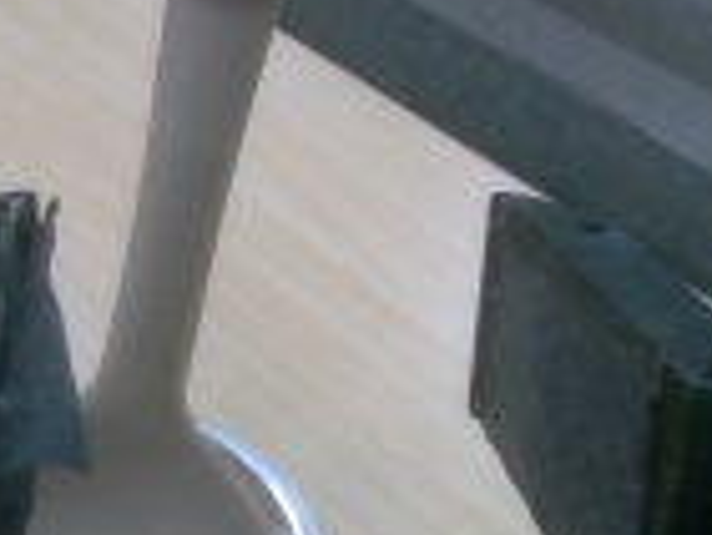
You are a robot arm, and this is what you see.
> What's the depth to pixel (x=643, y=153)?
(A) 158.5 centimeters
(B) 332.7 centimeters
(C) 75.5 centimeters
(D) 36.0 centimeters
A
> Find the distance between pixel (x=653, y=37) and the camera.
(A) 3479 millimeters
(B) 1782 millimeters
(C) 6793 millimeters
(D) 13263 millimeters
B
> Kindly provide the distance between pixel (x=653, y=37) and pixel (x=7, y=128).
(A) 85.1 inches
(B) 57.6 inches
B
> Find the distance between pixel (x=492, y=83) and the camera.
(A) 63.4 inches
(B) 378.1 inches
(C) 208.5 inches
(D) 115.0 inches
A
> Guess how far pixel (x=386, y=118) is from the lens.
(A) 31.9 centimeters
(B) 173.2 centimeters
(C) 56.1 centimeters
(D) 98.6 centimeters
C
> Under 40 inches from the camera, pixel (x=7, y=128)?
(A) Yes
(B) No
A
